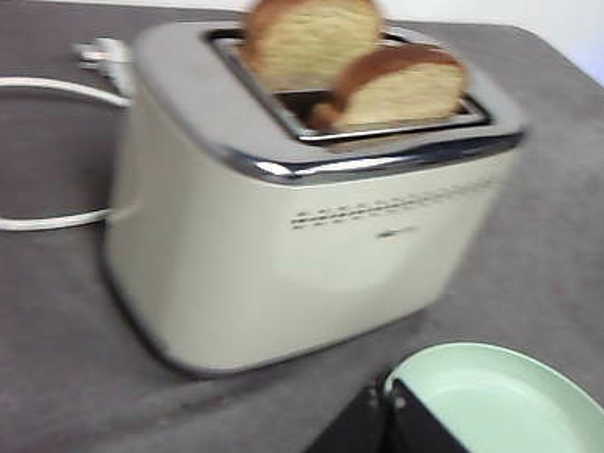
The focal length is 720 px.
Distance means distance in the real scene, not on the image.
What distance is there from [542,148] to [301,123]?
0.563 meters

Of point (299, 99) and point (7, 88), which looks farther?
point (7, 88)

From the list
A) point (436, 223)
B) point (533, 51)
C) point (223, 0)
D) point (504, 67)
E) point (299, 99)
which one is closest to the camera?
point (299, 99)

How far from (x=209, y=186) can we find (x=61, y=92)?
0.369 meters

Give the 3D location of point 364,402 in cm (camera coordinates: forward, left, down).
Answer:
(11.7, -1.0, 2.9)

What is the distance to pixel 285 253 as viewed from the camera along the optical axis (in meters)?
0.407

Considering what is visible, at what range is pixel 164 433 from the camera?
44.2cm

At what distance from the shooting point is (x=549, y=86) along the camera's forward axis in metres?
1.044

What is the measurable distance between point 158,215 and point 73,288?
0.410 feet

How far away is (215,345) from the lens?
450 millimetres

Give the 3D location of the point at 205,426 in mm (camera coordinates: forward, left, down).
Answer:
(453, 59, 124)

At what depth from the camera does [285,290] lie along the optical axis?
431 millimetres

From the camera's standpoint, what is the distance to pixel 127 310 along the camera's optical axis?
51.0cm

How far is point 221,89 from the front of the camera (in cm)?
40.7

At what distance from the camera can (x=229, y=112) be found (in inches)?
15.45

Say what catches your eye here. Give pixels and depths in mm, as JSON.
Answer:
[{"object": "plate", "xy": [533, 437], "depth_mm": 499}]

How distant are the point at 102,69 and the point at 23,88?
0.251 ft
